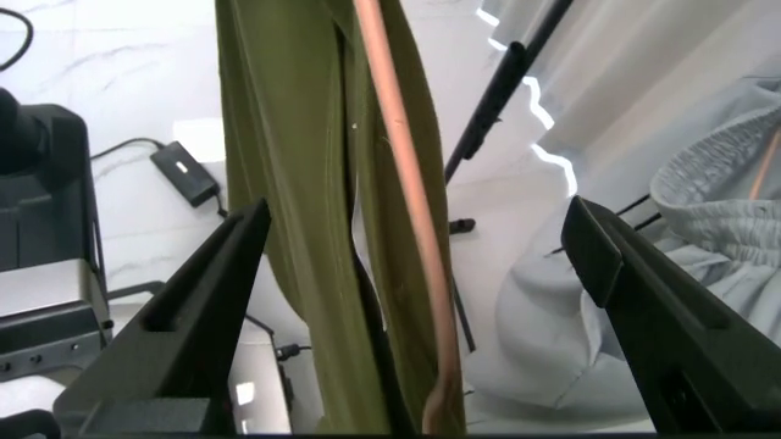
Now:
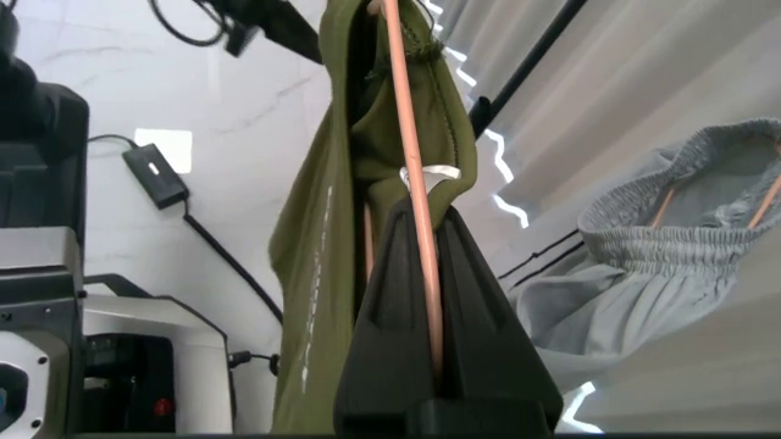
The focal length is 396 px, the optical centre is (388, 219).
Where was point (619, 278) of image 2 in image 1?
[719, 268]
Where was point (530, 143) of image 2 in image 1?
[569, 83]
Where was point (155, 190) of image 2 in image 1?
[186, 189]
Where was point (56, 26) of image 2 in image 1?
[68, 34]
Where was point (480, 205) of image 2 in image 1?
[520, 159]
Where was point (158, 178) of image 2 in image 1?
[187, 176]
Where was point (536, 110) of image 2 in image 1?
[577, 44]
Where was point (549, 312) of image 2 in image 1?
hidden
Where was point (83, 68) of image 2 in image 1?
[100, 74]
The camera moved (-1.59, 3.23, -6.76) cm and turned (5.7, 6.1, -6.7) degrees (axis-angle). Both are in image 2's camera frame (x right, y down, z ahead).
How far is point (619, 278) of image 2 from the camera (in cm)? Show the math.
In image 1: (719, 268)
Lens distortion: small
Corrected for the turn = (719, 268) rotated by (-5.7, -6.1, 6.7) degrees = (650, 337)
Parallax in y = 337 − 278 = 59 px
Pixels from centre = 337 − 219 = 118 px
Depth = (focal length × move down − pixels from centre × move ahead) ÷ parallax = (396 × 3.23 − 118 × (-6.76)) ÷ 59 = (1279.08 − (-797.68)) ÷ 59 = 2076.76 ÷ 59 = 35.2 cm
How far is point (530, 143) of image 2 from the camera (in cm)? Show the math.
In image 1: (569, 83)
Lens distortion: small
Corrected for the turn = (569, 83) rotated by (-5.7, -6.1, 6.7) degrees = (528, 148)
Parallax in y = 148 − 143 = 5 px, too small to triangulate
Estimated depth ≈ 152.4 cm
